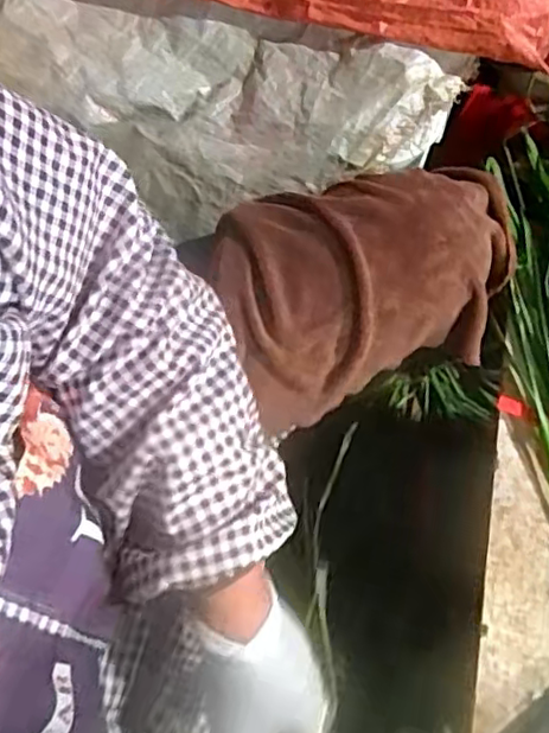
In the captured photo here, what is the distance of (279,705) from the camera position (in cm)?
46.0

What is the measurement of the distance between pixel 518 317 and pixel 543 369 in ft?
0.170

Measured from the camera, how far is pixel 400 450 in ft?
3.097

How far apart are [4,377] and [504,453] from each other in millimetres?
464

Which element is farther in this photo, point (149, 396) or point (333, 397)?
point (333, 397)

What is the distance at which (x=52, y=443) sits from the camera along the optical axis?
41.1 cm

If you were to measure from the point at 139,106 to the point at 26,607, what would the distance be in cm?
44.8

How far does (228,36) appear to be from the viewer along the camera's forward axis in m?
0.653

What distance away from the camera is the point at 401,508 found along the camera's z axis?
0.910 meters

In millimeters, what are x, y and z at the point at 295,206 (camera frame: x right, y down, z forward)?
(16, -119, 507)

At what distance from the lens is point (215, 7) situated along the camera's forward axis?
0.642 meters

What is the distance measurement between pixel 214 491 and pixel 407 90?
0.393 meters

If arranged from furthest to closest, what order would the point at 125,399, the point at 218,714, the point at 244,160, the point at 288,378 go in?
the point at 244,160, the point at 288,378, the point at 218,714, the point at 125,399

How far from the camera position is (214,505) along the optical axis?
0.436 m

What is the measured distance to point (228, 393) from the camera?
44.2 cm

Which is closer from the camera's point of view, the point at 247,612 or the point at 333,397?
the point at 247,612

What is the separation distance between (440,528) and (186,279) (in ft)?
1.901

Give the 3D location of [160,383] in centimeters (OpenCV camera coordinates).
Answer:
(-6.5, 0.7, 42.2)

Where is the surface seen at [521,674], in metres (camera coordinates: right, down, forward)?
(0.196, 0.233, 0.602)

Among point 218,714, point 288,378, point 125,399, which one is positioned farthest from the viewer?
point 288,378

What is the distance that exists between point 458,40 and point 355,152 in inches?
5.59

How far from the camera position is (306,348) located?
0.513 m

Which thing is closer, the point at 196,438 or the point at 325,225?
the point at 196,438
